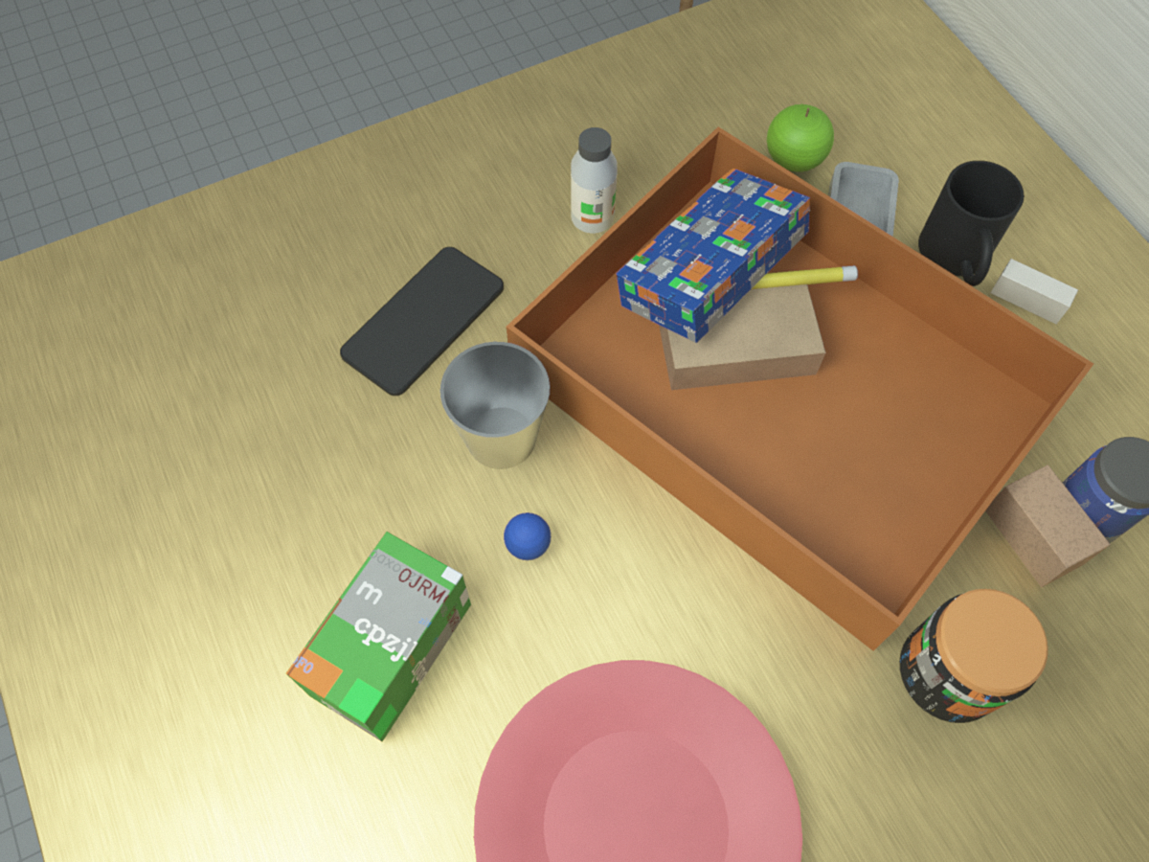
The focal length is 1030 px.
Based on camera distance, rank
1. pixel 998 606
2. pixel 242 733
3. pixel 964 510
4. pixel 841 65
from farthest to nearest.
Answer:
pixel 841 65
pixel 964 510
pixel 242 733
pixel 998 606

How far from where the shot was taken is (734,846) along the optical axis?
0.76m

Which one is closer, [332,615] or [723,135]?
[332,615]

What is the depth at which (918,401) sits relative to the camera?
3.066ft

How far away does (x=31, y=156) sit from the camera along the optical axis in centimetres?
224.7

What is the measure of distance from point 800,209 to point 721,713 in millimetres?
445

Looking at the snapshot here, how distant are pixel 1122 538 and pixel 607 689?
1.518 ft

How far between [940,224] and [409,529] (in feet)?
1.85

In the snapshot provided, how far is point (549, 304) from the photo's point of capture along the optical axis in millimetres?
916

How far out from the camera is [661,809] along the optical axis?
0.78m

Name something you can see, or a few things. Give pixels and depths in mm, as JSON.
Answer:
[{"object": "box", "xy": [713, 254], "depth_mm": 896}, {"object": "ball", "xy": [527, 536], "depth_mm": 837}]

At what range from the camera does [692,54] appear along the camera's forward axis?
1.13 metres

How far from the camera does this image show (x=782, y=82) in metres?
1.11

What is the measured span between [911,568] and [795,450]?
0.458 ft

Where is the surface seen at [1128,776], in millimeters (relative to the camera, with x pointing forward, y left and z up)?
(792, -427, -266)

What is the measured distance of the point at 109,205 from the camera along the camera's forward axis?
2188mm

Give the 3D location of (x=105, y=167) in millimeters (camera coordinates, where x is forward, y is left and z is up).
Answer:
(2235, 1019, 574)

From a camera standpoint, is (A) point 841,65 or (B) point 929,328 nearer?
(B) point 929,328
